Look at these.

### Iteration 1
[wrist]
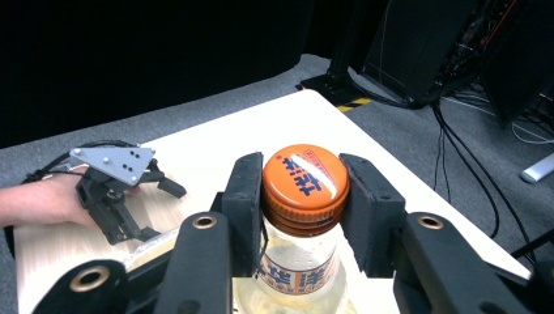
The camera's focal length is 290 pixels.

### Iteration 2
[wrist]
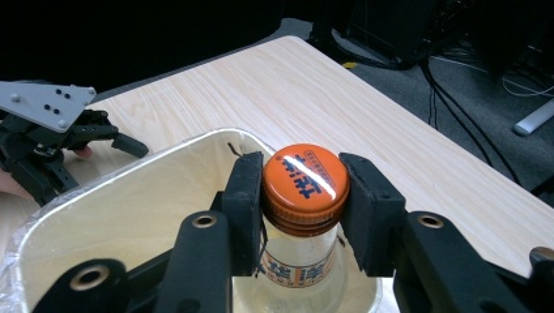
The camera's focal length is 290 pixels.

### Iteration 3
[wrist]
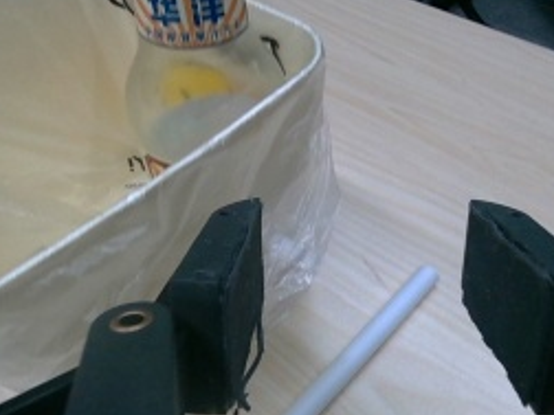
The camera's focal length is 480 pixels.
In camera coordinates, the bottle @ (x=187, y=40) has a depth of 0.15 meters.
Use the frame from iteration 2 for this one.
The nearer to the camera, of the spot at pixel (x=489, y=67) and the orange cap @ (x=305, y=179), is the orange cap @ (x=305, y=179).
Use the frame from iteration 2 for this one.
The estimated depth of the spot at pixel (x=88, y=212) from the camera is 0.18 meters.
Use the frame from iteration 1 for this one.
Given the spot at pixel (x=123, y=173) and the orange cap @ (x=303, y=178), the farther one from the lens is the spot at pixel (x=123, y=173).
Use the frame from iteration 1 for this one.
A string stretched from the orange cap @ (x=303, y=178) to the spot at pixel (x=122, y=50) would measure 1.11 meters.
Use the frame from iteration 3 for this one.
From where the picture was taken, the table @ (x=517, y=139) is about 0.34 meters away.
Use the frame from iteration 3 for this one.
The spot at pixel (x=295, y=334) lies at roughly 0.25 meters from the camera.
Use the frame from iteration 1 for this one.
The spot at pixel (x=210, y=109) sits 1.43 meters from the camera.
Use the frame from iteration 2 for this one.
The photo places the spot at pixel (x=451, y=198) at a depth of 0.36 meters.
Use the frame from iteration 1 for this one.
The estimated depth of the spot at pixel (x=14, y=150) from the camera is 1.17 meters.
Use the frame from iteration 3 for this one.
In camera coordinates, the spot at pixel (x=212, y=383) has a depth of 0.07 meters.
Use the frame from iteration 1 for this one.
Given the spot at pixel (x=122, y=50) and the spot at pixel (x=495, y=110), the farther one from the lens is the spot at pixel (x=495, y=110).
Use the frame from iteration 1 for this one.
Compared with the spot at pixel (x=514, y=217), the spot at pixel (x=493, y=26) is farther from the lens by 0.42 meters.
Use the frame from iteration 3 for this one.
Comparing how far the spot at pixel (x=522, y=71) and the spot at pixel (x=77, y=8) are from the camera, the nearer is the spot at pixel (x=77, y=8).
